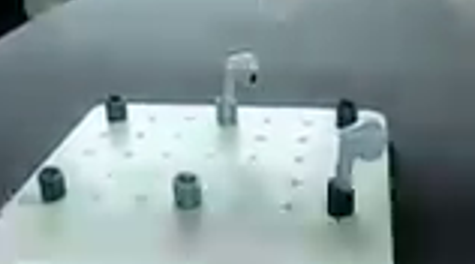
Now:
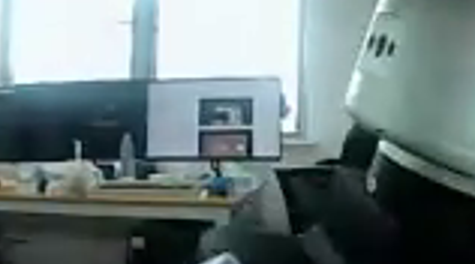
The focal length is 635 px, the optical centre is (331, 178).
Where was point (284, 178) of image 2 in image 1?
out of view
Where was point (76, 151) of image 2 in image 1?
out of view
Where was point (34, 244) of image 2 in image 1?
out of view
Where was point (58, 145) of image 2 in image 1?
out of view
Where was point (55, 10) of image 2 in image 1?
out of view
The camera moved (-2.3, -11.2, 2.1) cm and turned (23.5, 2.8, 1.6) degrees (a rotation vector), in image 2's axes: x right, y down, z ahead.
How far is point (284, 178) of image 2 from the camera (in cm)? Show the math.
In image 1: out of view, so can't triangulate
Depth ≈ 180.6 cm
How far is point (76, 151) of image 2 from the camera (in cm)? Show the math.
In image 1: out of view, so can't triangulate
Depth ≈ 254.0 cm
